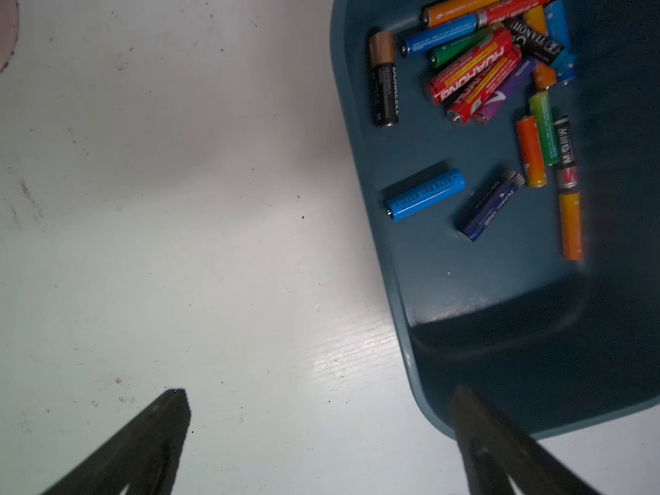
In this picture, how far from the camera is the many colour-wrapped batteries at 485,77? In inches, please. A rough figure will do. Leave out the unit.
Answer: 7
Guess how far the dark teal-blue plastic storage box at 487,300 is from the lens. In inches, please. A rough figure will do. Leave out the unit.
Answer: 8
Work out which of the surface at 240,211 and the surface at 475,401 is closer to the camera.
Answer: surface at 475,401
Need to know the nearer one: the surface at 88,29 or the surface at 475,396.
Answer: surface at 475,396
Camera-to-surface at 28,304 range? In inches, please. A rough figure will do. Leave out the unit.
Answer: 8
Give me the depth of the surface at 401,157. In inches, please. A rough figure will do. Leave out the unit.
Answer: 7
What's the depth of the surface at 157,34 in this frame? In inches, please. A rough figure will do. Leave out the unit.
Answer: 7
